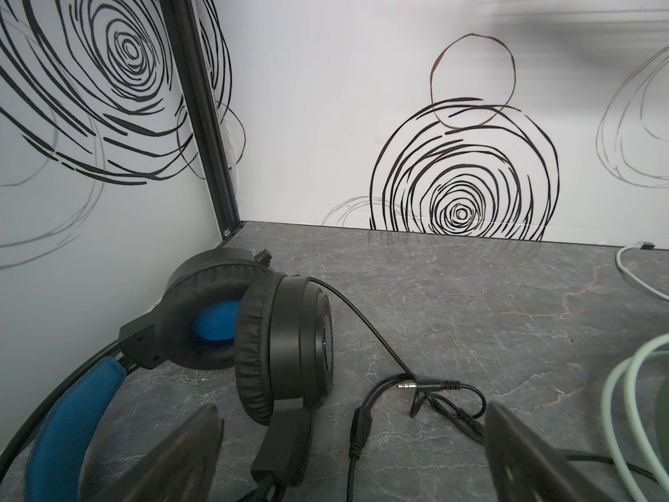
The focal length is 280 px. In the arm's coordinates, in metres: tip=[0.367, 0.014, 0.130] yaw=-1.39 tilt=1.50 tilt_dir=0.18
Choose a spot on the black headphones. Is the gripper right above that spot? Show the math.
Black headphones: pixel (259, 334)
Going straight down, the gripper lands: below the picture
Offset right in the picture ~ -0.055 m
Offset up in the picture ~ 0.070 m
Picture right, in the arm's axes = (cos(yaw), sin(yaw)) = (cos(-1.39), sin(-1.39)) = (0.180, -0.984)
Picture up, in the arm's axes = (-sin(yaw), cos(yaw)) = (0.984, 0.180)
Move = offset right * picture right + offset up * picture up = -0.055 * (0.180, -0.984) + 0.070 * (0.984, 0.180) = (0.059, 0.067) m
Goal = tip + move = (0.367, 0.014) + (0.059, 0.067) = (0.426, 0.081) m
Distance to move = sqrt(0.059**2 + 0.067**2) = 0.089 m
Lined up (within 0.02 m)? 0.089 >= 0.02, so no
